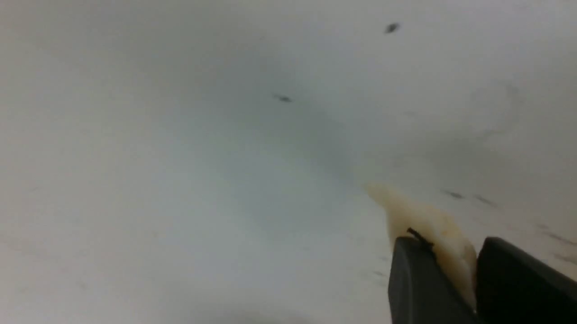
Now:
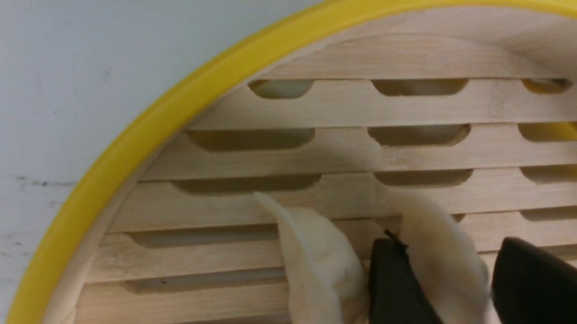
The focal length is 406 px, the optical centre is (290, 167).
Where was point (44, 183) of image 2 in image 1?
[564, 242]
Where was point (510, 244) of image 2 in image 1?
on the gripper
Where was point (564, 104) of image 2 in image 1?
out of view
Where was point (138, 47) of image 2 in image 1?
out of view
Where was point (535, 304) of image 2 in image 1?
on the gripper
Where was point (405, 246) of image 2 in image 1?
on the gripper
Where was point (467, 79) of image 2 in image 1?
out of view
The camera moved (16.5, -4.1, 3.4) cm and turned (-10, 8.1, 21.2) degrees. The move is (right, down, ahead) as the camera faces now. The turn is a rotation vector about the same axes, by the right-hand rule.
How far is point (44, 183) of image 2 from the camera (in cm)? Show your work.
Same point in image 1: (564, 242)
Lens distortion: small
With the camera's turn undone = (564, 242) rotated by (10, -8.1, -21.2) degrees = (484, 83)
Shift in x = 484 - 44 = 440 px
Pixels from centre = 484 - 290 = 194 px
Depth = (focal length · move right - pixels from centre · move ahead) / shift = (406 · 16.5 - 194 · 3.4) / 440 = (6699 - 659.6) / 440 = 6039.4 / 440 = 13.7 cm
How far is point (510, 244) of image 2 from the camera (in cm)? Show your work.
Same point in image 1: it moves with the camera, so can't triangulate
Estimated depth ≈ 11.0 cm
